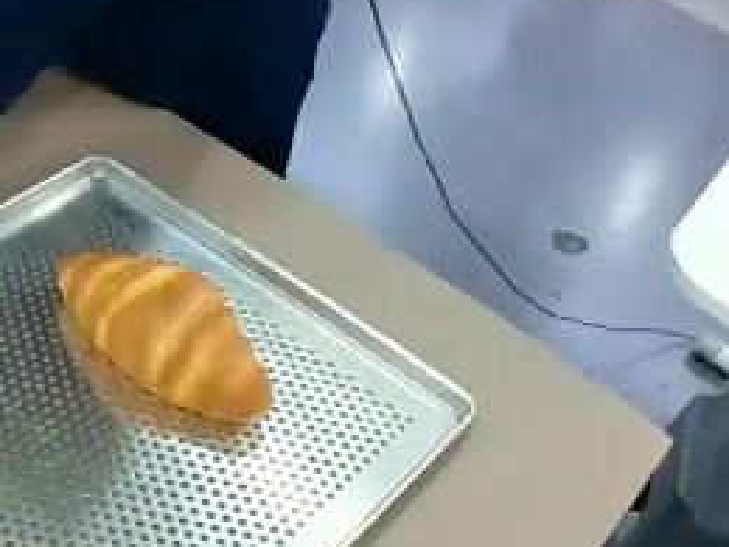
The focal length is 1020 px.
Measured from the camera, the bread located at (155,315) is 52 centimeters away.
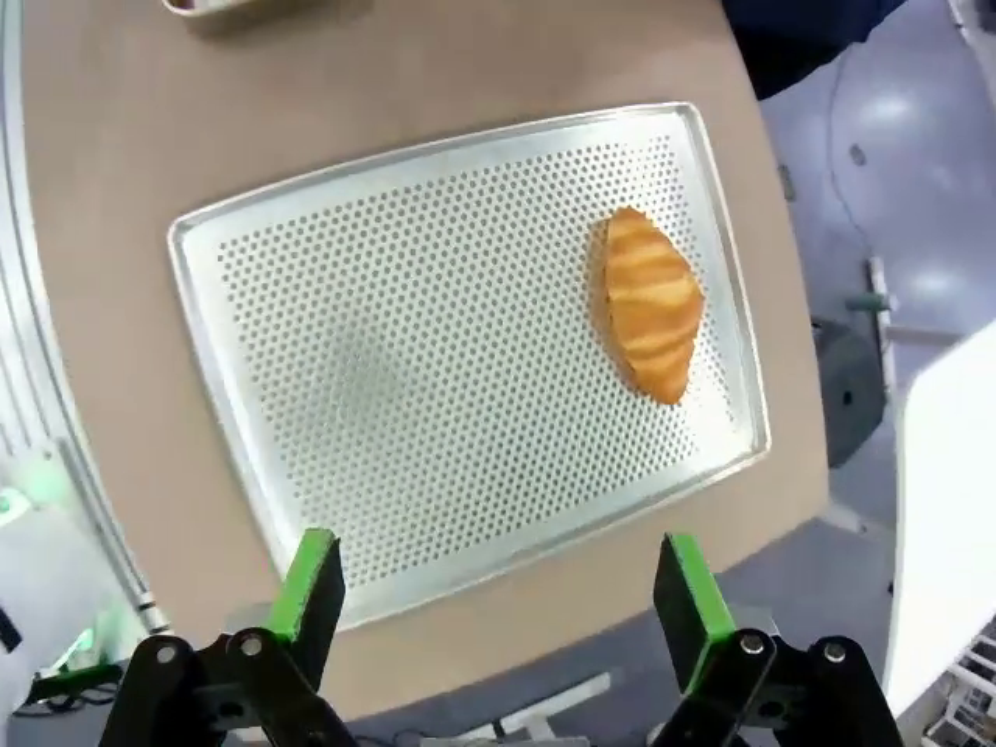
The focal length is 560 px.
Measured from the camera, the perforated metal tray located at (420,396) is 38 centimeters away.
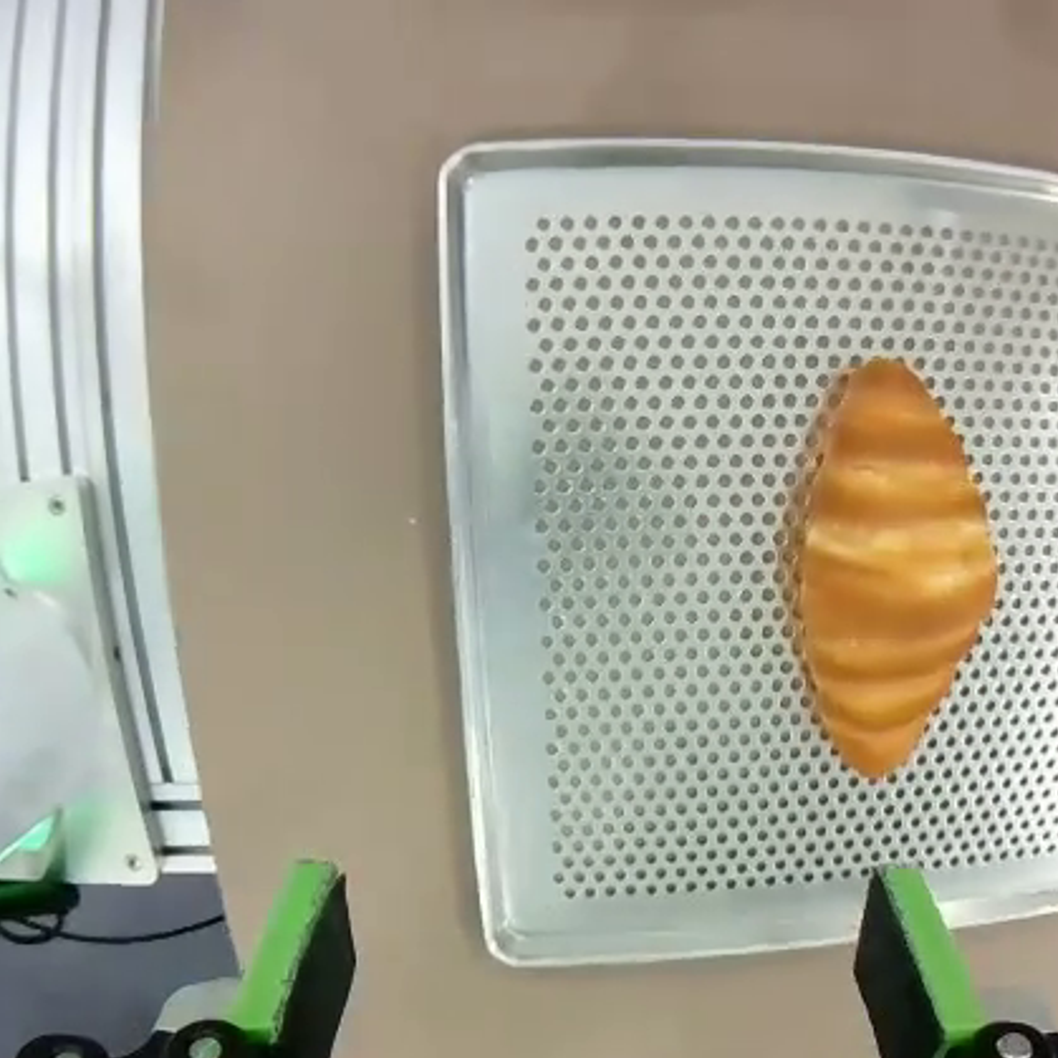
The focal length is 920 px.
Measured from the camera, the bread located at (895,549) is 28 centimeters away.
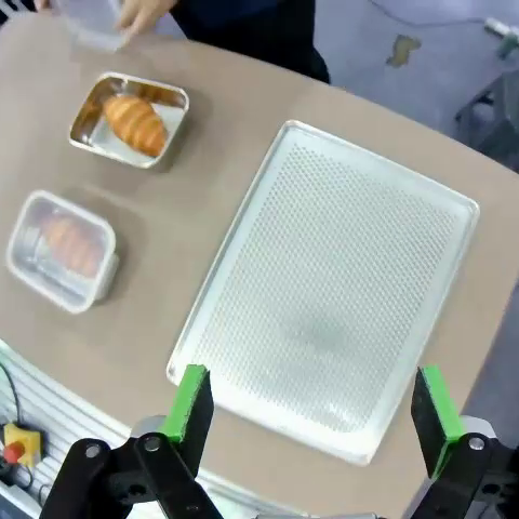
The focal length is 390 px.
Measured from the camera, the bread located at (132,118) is 50 centimeters away.
